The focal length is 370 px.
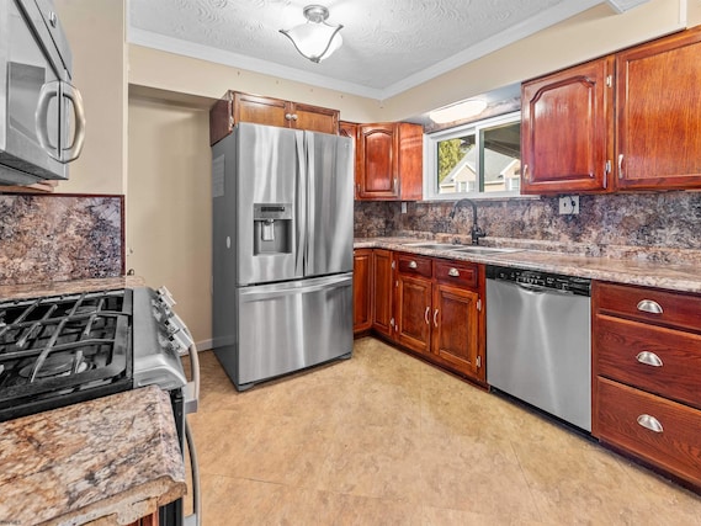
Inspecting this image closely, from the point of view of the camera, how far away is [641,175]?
6.32ft

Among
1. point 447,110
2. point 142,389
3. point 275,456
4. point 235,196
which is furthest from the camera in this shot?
point 447,110

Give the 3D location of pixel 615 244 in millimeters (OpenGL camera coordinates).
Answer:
(1666, 115, -2303)

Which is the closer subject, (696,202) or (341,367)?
(696,202)

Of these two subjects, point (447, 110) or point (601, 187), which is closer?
point (601, 187)

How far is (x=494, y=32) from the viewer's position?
8.67ft

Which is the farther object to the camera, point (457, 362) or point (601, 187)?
point (457, 362)

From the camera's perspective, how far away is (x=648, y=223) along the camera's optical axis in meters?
2.15

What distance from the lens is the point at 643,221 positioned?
2170mm

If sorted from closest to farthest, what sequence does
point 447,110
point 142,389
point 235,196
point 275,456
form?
1. point 142,389
2. point 275,456
3. point 235,196
4. point 447,110

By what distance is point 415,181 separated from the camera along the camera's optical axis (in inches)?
147

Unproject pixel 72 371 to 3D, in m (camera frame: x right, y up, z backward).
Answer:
(-0.46, -0.18, -0.64)

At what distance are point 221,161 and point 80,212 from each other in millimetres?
1284

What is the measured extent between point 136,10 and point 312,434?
2848 millimetres

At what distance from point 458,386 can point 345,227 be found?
4.69 feet

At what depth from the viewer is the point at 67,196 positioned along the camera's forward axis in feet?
5.37

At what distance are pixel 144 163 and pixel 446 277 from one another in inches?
99.9

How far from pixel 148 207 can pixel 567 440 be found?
3.31 metres

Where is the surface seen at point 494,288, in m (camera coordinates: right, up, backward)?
(0.91, -0.16, -2.33)

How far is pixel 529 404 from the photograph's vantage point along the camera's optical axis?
2.23 meters

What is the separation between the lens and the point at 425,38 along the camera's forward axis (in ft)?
9.10

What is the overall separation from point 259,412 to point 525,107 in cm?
259

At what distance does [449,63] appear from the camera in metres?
3.11
